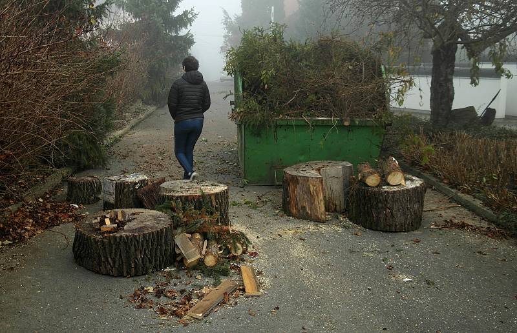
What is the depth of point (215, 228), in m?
5.27
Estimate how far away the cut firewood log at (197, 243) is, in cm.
518.8
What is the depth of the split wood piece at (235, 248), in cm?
533.6
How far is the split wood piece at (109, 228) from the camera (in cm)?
472.7
